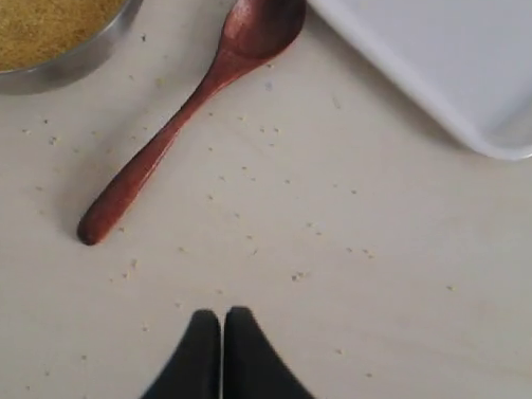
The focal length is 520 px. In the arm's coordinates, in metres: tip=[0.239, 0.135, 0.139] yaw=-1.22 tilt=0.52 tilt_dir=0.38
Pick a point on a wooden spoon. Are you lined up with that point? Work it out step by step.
Wooden spoon: pixel (264, 20)
Spot straight below the gripper: (217, 318)
Gap right in the image ≈ 0.023 m
Gap up in the image ≈ 0.165 m
Image right, in the arm's axes = (cos(yaw), sin(yaw)) = (cos(-1.22), sin(-1.22)) = (0.344, -0.939)
Image up, in the arm's axes = (-sin(yaw), cos(yaw)) = (0.939, 0.344)
Move = gap right × image right + gap up × image up = 0.023 × (0.344, -0.939) + 0.165 × (0.939, 0.344) = (0.163, 0.035) m
Target = tip + move = (0.239, 0.135) + (0.163, 0.035) = (0.402, 0.170) m
Length of the move = √(0.163² + 0.035²) = 0.167 m
Lined up (within 0.02 m)? 0.167 ≥ 0.02, so no
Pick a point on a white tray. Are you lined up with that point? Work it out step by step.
White tray: pixel (470, 43)
Spot straight below the gripper: (217, 318)
Gap right in the image ≈ 0.140 m
Gap up in the image ≈ 0.154 m
Image right, in the arm's axes = (cos(yaw), sin(yaw)) = (cos(-1.22), sin(-1.22)) = (0.344, -0.939)
Image up, in the arm's axes = (-sin(yaw), cos(yaw)) = (0.939, 0.344)
Move = gap right × image right + gap up × image up = 0.140 × (0.344, -0.939) + 0.154 × (0.939, 0.344) = (0.193, -0.078) m
Target = tip + move = (0.239, 0.135) + (0.193, -0.078) = (0.432, 0.057) m
Length of the move = √(0.193² + (-0.078)²) = 0.208 m
Lined up (within 0.02 m)? 0.208 ≥ 0.02, so no
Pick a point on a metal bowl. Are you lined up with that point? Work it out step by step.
Metal bowl: pixel (77, 62)
Spot straight below the gripper: (217, 318)
Gap right in the image ≈ -0.065 m
Gap up in the image ≈ 0.113 m
Image right, in the arm's axes = (cos(yaw), sin(yaw)) = (cos(-1.22), sin(-1.22)) = (0.344, -0.939)
Image up, in the arm's axes = (-sin(yaw), cos(yaw)) = (0.939, 0.344)
Move = gap right × image right + gap up × image up = -0.065 × (0.344, -0.939) + 0.113 × (0.939, 0.344) = (0.084, 0.100) m
Target = tip + move = (0.239, 0.135) + (0.084, 0.100) = (0.323, 0.235) m
Length of the move = √(0.084² + 0.100²) = 0.131 m
Lined up (within 0.02 m)? 0.131 ≥ 0.02, so no
